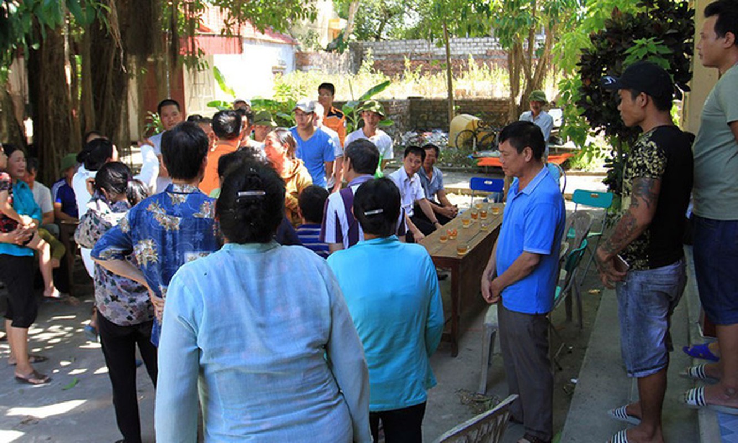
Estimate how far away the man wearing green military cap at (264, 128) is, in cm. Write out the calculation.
Edges: (263, 110), (263, 142)
Real span ~ 33.0 cm
Apparent span = 142 - 110 = 32 px
Focal length ~ 620 px
Distance = focal length * real span / apparent span = 620 * 33.0 / 32 = 639.4 cm
